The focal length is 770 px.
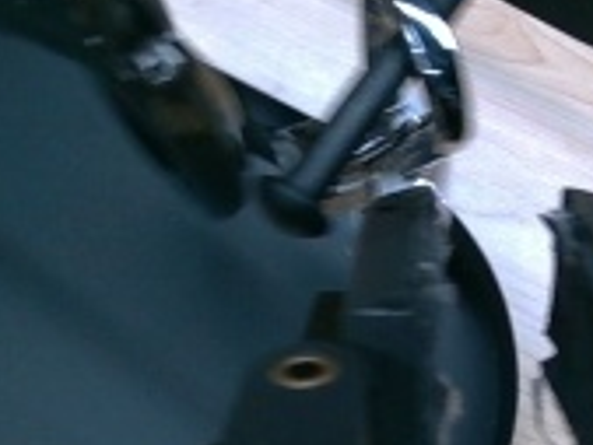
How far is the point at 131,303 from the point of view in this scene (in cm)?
27.0

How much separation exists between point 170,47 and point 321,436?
109mm

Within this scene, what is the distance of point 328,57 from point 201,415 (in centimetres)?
13.7

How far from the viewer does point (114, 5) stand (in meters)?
0.144

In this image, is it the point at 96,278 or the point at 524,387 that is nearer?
the point at 524,387

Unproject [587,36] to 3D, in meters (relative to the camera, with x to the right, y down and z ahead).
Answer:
(0.036, -0.023, 0.089)

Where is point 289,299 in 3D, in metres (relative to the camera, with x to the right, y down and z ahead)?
(-0.001, 0.026, 0.265)

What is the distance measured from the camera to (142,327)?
0.268 metres

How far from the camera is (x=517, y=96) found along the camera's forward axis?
28.1 cm

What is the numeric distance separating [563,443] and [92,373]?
158 mm

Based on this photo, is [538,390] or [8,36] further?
[8,36]

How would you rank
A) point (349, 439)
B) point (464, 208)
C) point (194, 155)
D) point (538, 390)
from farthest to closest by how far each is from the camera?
1. point (464, 208)
2. point (538, 390)
3. point (194, 155)
4. point (349, 439)

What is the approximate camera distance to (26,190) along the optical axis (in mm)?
284

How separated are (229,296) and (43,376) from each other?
6.4cm

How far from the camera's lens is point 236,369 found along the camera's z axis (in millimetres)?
260

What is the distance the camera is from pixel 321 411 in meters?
0.067

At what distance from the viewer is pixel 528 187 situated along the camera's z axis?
27.2cm

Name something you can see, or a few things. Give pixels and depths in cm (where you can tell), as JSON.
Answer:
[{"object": "peg", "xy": [370, 103], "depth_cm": 7.7}, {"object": "shiny ring", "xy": [422, 54]}]
